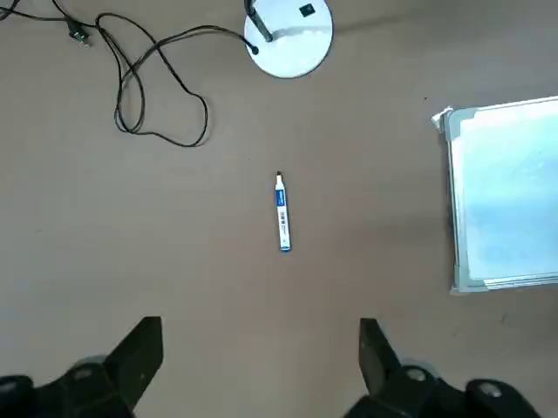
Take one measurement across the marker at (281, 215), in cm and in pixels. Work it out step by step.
Real size ≈ 13.4 cm
Edges: (278, 171), (285, 250)
Size in pixels = √((285 − 278)² + (250 − 171)²) = 79 px
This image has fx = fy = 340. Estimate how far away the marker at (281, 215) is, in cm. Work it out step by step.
Depth = focal length × real size ÷ size in pixels = 340 × 13.4 ÷ 79 = 57.7 cm
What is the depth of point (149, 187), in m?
0.596
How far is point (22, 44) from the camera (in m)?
0.583
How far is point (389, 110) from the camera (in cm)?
54.1
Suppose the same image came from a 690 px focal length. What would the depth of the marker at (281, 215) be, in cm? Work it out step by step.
Depth = focal length × real size ÷ size in pixels = 690 × 13.4 ÷ 79 = 117.0 cm
